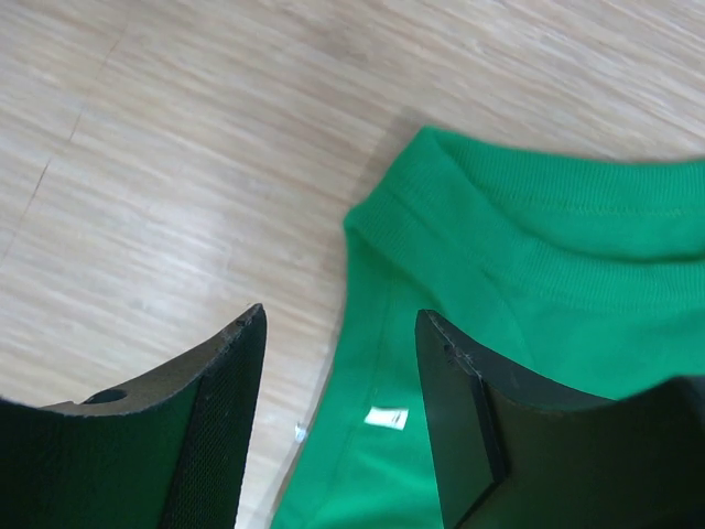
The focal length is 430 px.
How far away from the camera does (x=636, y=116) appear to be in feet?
0.564

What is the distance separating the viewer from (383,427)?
0.202m

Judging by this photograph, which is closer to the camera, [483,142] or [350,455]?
[483,142]

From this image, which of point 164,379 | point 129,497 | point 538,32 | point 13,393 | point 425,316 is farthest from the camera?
point 13,393

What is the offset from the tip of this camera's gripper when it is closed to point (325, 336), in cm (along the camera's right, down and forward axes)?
(-0.9, 1.3, 4.5)

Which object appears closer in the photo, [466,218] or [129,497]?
[129,497]

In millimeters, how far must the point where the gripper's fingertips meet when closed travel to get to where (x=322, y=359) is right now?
54

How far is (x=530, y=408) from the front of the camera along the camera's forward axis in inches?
2.43

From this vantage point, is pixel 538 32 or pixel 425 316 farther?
pixel 538 32

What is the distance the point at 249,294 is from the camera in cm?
19.1

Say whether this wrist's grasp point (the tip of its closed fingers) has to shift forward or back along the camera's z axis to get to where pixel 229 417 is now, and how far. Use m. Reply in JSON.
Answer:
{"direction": "back", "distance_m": 0.047}

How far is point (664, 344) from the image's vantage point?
188mm

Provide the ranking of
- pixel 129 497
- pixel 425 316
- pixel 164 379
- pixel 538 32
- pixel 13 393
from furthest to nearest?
pixel 13 393 → pixel 538 32 → pixel 425 316 → pixel 164 379 → pixel 129 497

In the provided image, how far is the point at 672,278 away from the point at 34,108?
0.909 feet

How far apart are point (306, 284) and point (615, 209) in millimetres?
134

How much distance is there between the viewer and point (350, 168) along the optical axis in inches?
7.05

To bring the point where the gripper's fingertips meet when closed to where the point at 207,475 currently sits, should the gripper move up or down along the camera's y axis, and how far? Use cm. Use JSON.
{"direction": "down", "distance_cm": 2.4}

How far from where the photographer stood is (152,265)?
0.190 m

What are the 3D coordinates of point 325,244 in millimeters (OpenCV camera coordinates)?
(-12, -10, 186)

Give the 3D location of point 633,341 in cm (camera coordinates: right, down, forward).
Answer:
(12.4, 3.3, 18.9)

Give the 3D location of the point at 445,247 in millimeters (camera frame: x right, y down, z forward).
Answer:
(39, -8, 185)

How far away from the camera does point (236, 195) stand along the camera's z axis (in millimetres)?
183

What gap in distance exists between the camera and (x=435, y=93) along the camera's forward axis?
17.2cm

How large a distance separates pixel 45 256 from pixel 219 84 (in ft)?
0.357

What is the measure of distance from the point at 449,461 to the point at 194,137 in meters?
0.153

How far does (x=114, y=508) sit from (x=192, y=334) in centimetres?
14.4
